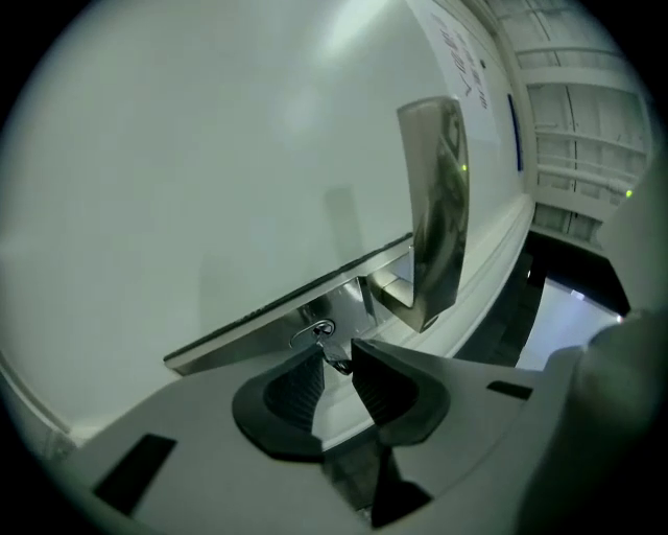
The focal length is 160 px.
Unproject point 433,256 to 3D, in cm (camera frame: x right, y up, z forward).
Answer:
(4.6, 0.4, 6.6)

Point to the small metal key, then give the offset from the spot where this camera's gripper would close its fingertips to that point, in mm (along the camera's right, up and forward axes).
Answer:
(337, 362), offset (-6, -12, -14)

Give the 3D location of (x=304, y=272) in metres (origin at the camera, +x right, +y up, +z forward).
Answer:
(-0.021, -0.005, 0.106)

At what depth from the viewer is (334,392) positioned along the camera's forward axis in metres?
0.122

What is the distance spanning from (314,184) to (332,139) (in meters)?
0.033

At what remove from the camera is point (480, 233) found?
21.3 centimetres

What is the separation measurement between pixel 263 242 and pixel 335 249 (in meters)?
0.048

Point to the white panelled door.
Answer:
[199,157]

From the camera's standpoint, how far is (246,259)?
0.088 metres

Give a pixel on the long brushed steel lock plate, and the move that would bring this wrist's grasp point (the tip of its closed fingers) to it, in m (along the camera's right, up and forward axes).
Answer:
[267,318], offset (-0.053, 0.018, -0.012)

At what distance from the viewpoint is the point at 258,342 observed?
0.095 metres

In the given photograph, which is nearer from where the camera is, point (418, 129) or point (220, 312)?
point (418, 129)

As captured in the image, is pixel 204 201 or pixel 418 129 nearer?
pixel 418 129

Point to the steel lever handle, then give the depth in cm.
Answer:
(436, 210), 5.6 cm

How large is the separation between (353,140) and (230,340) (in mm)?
160

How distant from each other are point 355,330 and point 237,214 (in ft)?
0.399

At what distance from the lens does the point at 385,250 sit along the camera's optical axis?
0.412 feet

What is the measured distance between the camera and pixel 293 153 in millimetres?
80

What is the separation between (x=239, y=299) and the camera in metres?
0.092

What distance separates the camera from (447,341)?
172 mm

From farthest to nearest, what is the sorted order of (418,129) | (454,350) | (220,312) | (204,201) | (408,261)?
(454,350) > (408,261) > (220,312) > (204,201) > (418,129)
